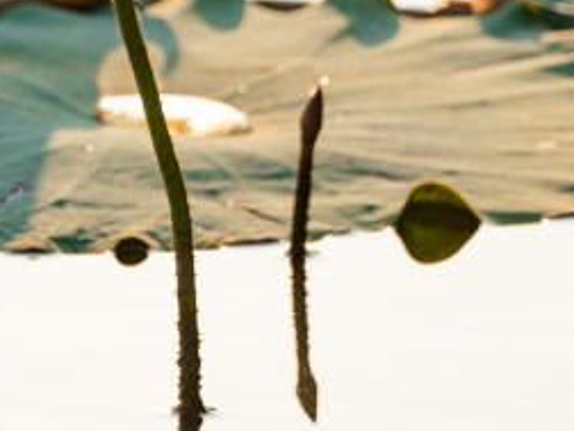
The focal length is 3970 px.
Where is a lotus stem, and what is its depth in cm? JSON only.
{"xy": [137, 51], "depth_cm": 151.4}
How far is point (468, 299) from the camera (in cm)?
167.6
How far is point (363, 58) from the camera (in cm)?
191.0
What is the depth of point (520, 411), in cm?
156.2
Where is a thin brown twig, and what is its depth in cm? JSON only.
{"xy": [301, 249], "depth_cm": 168.5}
